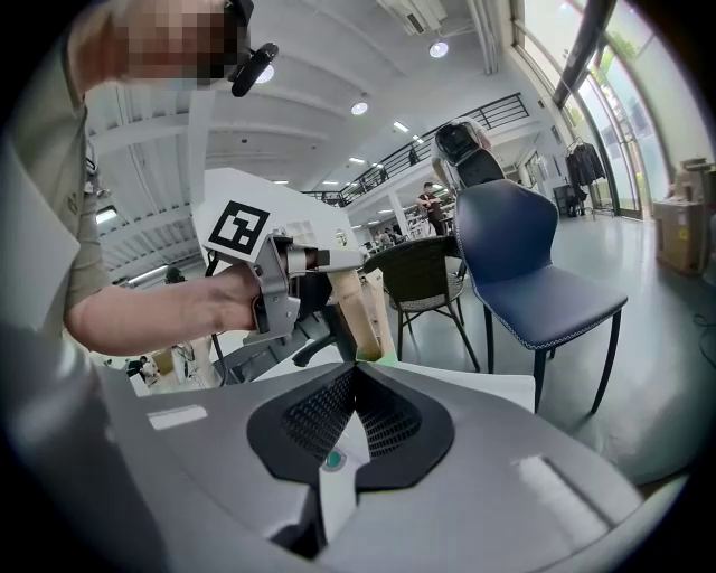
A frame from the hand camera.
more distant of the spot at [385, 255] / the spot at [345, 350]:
the spot at [385, 255]
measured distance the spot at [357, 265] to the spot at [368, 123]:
6519 mm
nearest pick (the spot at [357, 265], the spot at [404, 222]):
the spot at [357, 265]
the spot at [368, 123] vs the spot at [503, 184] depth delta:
3795 mm
